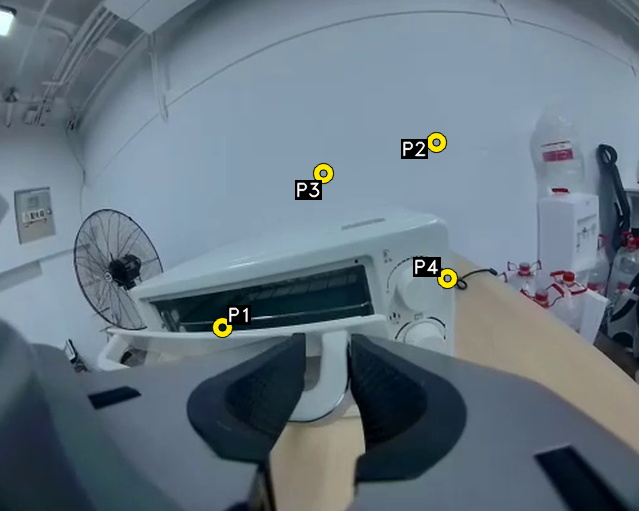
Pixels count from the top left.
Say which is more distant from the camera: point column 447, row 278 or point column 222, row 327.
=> point column 222, row 327
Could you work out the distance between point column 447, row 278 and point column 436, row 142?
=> 104.7 centimeters
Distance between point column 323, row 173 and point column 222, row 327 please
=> 92.3 centimeters
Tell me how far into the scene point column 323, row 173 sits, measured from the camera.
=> 98.9 centimeters
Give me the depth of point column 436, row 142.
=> 83.6 centimeters
